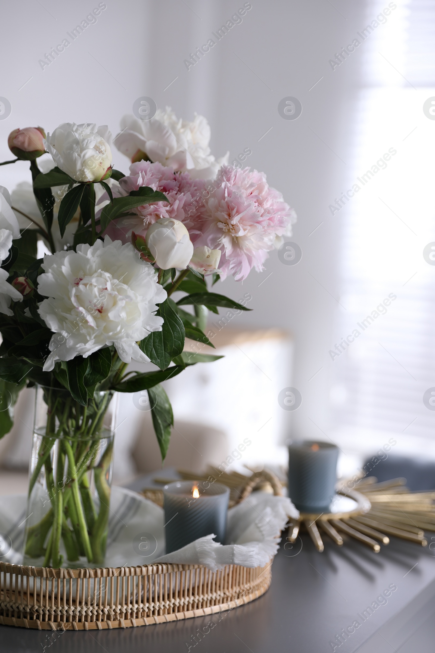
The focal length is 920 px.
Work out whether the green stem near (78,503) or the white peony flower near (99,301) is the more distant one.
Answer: the green stem
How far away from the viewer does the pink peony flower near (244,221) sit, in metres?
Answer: roughly 0.981 metres
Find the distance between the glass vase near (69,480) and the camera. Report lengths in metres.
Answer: roughly 1.077 metres
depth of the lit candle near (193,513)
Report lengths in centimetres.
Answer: roughly 112.5 centimetres
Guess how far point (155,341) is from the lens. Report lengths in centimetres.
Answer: roughly 100.4 centimetres
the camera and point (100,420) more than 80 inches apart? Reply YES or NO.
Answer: NO
